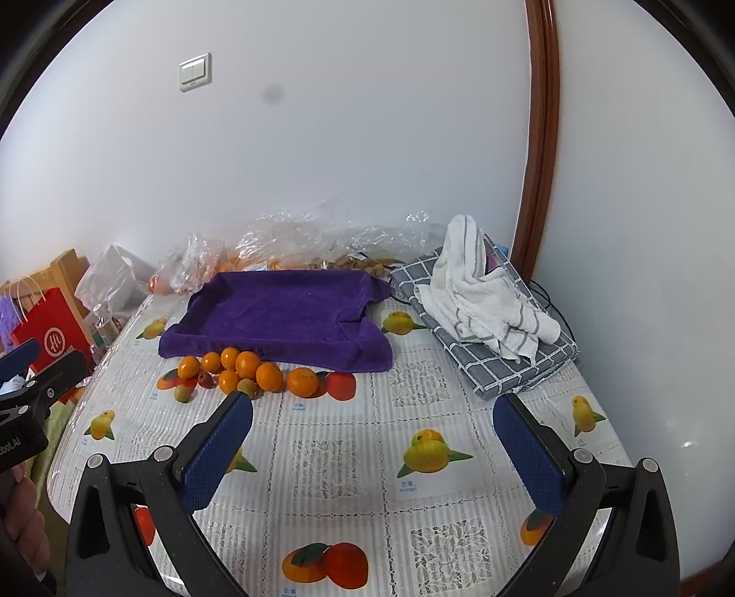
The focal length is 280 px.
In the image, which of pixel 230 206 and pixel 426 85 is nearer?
pixel 426 85

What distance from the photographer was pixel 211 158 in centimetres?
51.0

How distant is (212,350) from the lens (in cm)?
39.5

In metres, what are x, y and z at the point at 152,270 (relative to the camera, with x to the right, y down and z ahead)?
(-0.675, -0.129, 0.667)

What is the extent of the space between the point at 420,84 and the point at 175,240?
723 millimetres

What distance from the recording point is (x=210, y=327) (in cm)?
45.9

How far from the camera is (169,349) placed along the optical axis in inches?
15.51

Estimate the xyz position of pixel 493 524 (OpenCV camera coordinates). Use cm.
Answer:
(12.6, 22.1, 21.4)

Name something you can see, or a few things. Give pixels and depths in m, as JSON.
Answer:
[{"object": "white striped towel", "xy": [482, 294], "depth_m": 0.403}, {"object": "grey checked cloth", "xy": [514, 367], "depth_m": 0.366}, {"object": "small red fruit", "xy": [206, 378], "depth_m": 0.351}, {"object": "purple towel-lined tray", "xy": [280, 316], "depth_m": 0.486}]

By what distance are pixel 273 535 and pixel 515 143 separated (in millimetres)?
818

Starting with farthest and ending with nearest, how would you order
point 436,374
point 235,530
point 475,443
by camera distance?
point 436,374
point 475,443
point 235,530

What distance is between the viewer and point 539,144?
0.48m

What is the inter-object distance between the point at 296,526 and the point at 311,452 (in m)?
0.09

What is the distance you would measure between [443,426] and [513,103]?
67.3 cm

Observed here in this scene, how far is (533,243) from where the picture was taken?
61.5cm

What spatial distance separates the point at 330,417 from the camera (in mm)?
336

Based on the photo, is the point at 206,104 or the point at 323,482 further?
the point at 206,104

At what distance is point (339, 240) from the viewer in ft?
1.82
